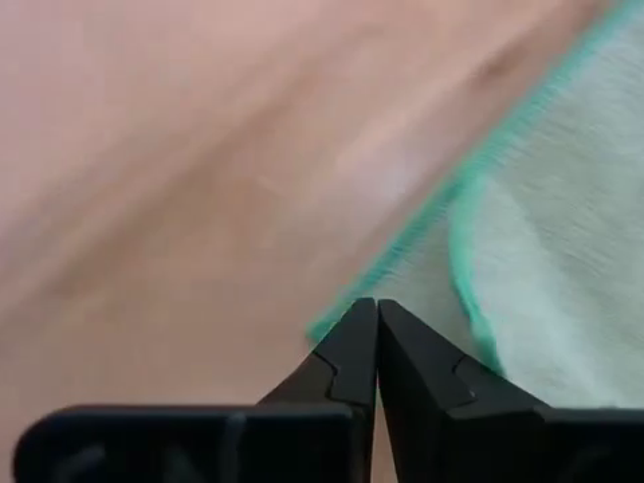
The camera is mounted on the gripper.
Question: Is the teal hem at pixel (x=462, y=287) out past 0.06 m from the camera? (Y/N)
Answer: Y.

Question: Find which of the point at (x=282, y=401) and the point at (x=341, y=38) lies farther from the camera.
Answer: The point at (x=341, y=38).

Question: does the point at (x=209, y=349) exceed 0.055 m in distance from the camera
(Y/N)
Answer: Y.

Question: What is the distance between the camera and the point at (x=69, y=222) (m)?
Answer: 0.114 m.

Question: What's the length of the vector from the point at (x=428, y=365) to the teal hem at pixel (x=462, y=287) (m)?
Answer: 0.067 m.

